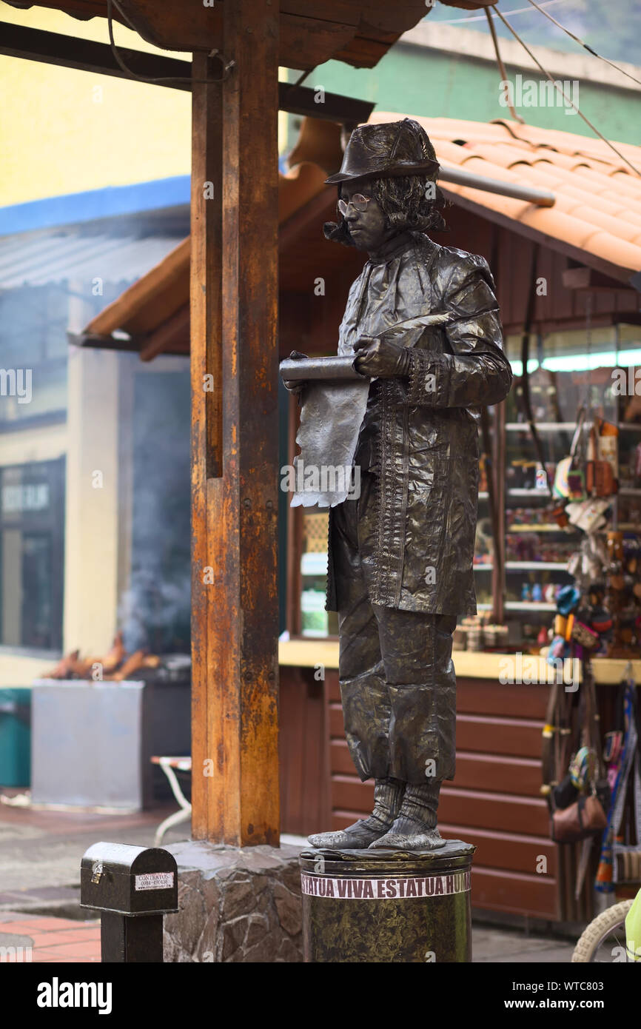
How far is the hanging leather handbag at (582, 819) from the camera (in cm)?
698.4
